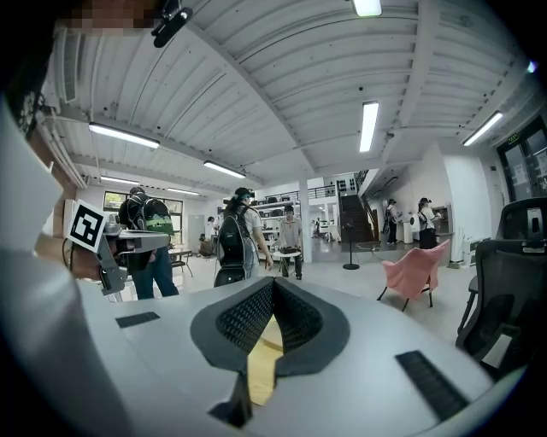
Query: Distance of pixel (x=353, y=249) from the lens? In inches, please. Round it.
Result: 136 inches.
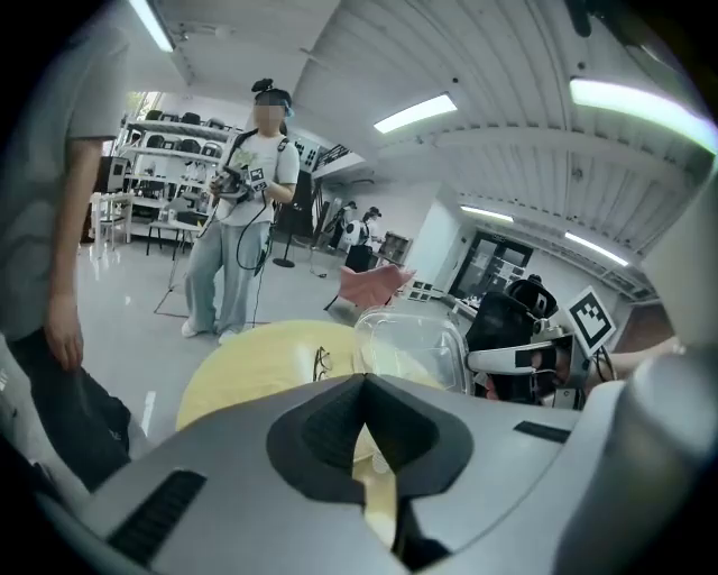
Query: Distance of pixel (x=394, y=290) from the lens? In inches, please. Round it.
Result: 69 inches.
